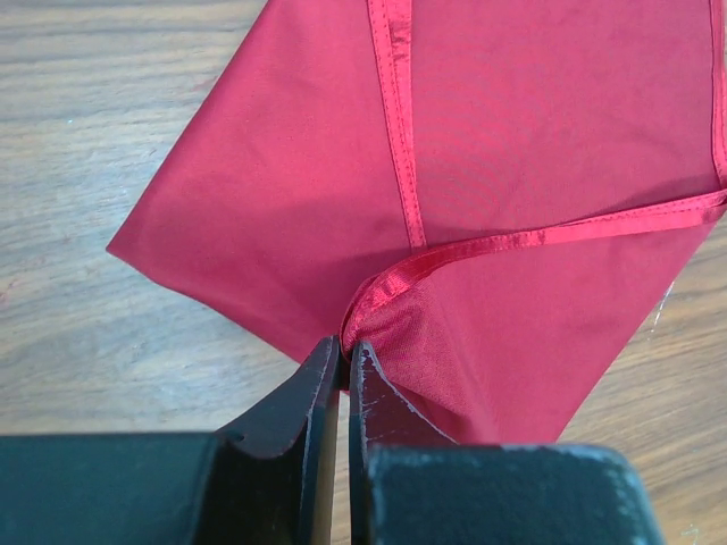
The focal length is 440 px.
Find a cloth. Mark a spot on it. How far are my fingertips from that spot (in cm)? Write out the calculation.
Where the fingertips would meet: at (346, 349), depth ~ 14.8 cm
Cloth: at (489, 178), depth ~ 22.6 cm
Ahead = object depth - fingertip depth = 22.6 - 14.8 = 7.8 cm
Right of the fingertips ~ 6.9 cm
Down from the fingertips ~ -7.4 cm
Distance = sqrt(ahead**2 + right**2 + down**2) = sqrt(7.8**2 + 6.9**2 + (-7.4)**2) = 12.8 cm
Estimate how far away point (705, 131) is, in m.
0.246
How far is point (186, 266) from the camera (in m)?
0.200
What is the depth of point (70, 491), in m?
0.031
